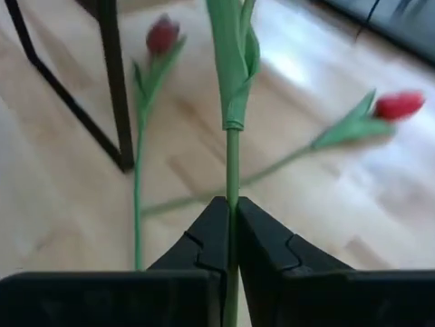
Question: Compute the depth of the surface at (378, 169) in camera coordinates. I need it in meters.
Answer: 0.301 meters.

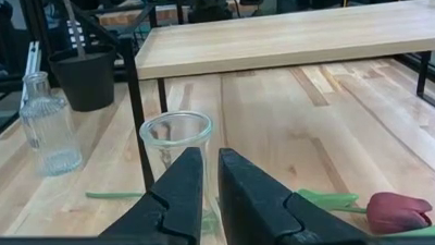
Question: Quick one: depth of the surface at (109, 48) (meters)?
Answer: 0.648 meters.

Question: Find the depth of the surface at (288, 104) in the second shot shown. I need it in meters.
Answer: 0.577 meters.

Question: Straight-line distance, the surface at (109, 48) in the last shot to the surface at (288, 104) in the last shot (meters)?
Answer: 0.343 meters.

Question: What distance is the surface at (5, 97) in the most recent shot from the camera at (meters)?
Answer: 0.726 meters.

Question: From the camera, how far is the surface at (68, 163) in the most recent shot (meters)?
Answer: 0.446 meters.

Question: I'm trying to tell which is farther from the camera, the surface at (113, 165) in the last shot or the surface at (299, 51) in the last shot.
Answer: The surface at (113, 165) in the last shot.

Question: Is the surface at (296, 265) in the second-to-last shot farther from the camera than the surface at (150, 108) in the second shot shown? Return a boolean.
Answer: False

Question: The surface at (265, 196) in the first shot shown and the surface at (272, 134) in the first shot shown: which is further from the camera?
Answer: The surface at (272, 134) in the first shot shown.

